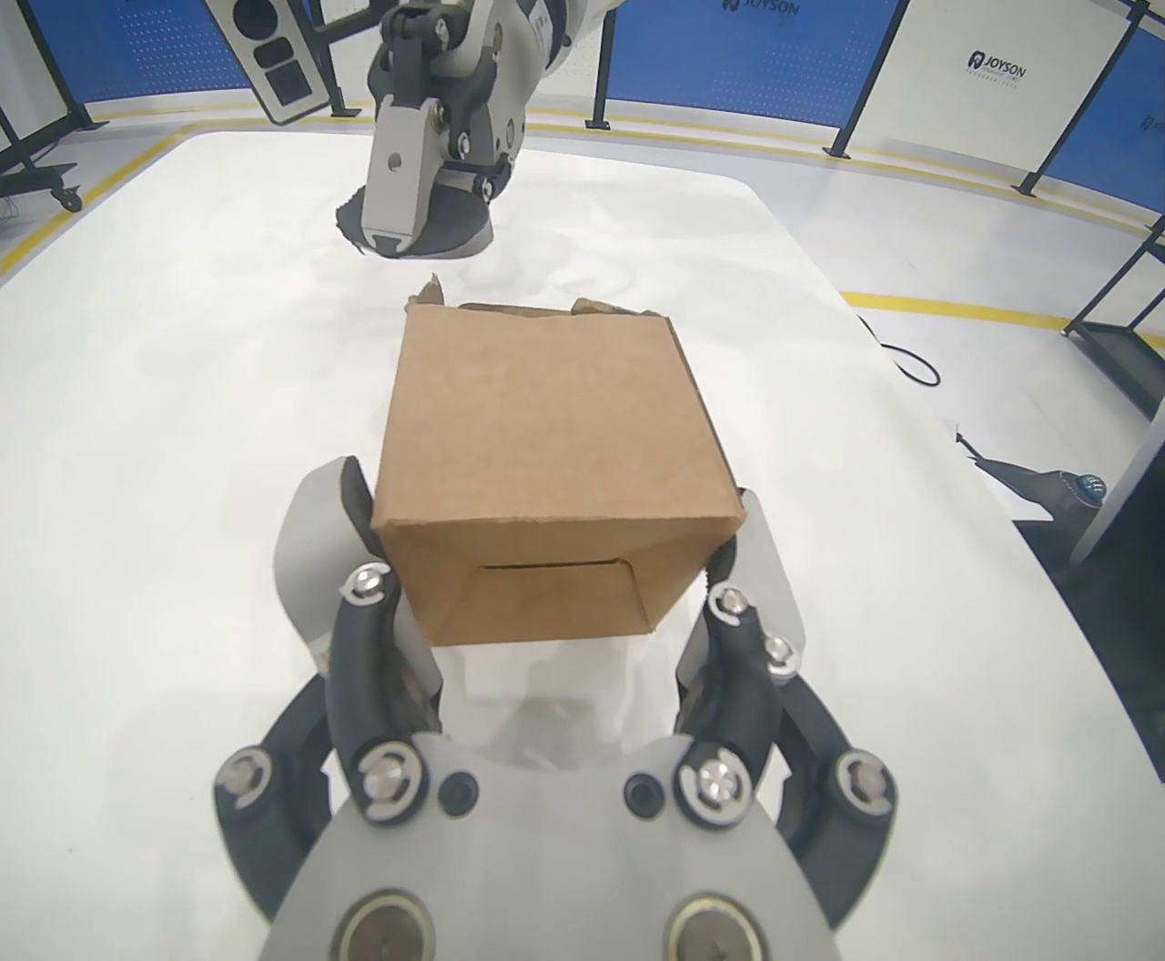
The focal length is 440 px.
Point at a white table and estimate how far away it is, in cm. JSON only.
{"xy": [164, 363], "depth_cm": 21.6}
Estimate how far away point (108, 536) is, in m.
0.16
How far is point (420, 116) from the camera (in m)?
0.14
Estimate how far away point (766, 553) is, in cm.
9.9
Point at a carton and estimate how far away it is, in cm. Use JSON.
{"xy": [539, 429], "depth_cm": 10.1}
